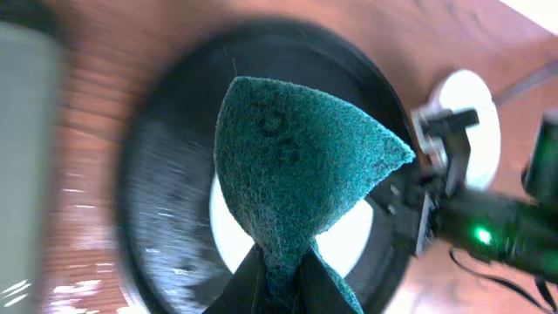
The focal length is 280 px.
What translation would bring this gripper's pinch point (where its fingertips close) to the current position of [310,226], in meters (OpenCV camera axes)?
(0.009, -0.014, -0.015)

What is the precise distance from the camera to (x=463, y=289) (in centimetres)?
45.6

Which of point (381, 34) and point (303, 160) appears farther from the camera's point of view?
point (381, 34)

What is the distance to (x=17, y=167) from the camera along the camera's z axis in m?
0.196

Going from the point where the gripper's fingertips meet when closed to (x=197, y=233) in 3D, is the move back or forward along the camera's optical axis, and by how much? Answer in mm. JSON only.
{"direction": "forward", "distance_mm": 156}

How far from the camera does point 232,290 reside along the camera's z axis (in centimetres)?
6.3

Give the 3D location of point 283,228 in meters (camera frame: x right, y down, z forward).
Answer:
(0.001, 0.020, 0.078)

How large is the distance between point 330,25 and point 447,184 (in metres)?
0.223

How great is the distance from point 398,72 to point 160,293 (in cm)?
39.3

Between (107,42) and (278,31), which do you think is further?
(278,31)

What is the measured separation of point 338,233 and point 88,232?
247 mm

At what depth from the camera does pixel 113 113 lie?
226mm

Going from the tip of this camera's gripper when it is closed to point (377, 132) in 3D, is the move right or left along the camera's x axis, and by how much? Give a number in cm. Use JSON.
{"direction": "right", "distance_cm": 3.0}

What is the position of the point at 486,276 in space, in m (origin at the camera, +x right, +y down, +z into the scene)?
(0.359, 0.208, 0.491)

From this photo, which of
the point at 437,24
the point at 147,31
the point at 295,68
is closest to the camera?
the point at 147,31

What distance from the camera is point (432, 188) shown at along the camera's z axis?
0.256 m

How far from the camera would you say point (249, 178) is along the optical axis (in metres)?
0.083

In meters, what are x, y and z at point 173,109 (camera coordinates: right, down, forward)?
(-0.093, -0.042, 0.245)

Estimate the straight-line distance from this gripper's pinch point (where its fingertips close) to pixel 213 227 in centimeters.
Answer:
17.4

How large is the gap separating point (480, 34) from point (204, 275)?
61.6 centimetres

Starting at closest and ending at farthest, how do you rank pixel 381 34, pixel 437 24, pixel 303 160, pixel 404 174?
pixel 303 160, pixel 404 174, pixel 381 34, pixel 437 24

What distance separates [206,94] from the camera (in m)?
0.259

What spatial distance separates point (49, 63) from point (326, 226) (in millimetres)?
239

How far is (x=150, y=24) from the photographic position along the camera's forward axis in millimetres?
243

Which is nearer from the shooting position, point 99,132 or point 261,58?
point 99,132

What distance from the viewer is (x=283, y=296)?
0.079 m

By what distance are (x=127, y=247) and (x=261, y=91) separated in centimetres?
20.5
